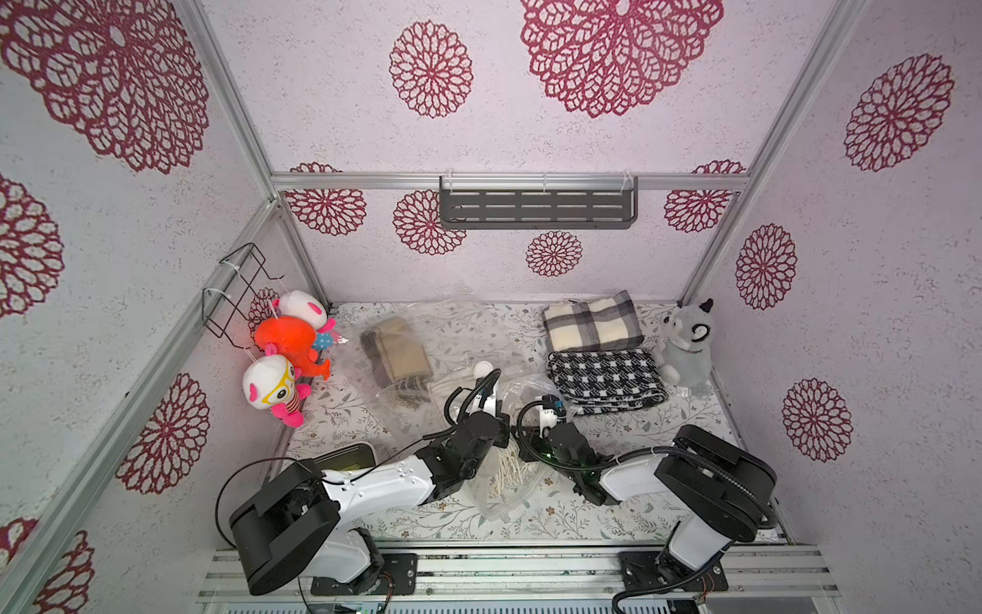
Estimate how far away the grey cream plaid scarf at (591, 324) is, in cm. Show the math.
Real size ≈ 27.2 cm
Opposite edges: (544, 331), (638, 316)
Apparent size = √((638 − 544)² + (331 − 316)²) = 95 px
Focal length ≈ 380 px
Distance = focal length × real size / apparent size = 380 × 27.2 / 95 = 108.8 cm
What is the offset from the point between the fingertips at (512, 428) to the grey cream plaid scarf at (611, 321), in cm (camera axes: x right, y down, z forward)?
30.0, -26.1, 19.9
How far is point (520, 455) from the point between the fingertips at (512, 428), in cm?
9.7
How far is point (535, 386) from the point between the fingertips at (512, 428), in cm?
14.3
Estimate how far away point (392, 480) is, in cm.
54.0
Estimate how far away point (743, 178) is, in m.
0.95
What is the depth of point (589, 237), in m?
1.10
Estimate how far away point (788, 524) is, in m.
0.86
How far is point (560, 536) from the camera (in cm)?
80.4
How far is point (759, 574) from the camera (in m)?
0.77
